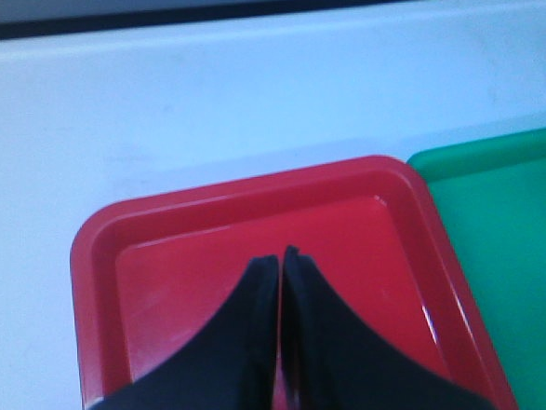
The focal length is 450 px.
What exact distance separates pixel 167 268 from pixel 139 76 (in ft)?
0.555

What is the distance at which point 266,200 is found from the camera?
0.343m

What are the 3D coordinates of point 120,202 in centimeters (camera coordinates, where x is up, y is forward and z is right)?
(0.2, 31.6, -10.5)

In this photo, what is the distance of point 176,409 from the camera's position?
5.8 cm

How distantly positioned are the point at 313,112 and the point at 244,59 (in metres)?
0.081

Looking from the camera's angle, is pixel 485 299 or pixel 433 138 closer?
pixel 485 299

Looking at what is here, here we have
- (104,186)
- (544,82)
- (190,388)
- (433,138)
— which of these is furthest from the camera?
(544,82)

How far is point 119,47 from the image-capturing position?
395mm

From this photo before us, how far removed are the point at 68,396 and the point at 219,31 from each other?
1.033ft

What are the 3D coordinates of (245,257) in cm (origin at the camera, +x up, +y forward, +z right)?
(-3.9, 34.5, -2.1)

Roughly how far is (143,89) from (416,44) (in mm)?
267

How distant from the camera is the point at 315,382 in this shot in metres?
0.067

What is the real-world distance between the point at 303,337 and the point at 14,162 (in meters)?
0.338

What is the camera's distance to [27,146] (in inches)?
13.89

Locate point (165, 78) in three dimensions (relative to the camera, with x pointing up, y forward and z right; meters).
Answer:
(0.109, 0.392, -0.093)

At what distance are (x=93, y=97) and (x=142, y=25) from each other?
0.085 m

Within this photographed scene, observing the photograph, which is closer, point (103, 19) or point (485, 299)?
point (485, 299)

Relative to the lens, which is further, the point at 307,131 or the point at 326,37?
the point at 326,37

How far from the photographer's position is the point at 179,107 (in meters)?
0.384

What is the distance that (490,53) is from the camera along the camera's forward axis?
456 millimetres

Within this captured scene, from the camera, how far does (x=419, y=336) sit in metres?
0.338

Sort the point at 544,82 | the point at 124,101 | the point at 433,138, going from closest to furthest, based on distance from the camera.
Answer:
1. the point at 124,101
2. the point at 433,138
3. the point at 544,82

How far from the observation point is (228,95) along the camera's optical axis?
39.5 centimetres
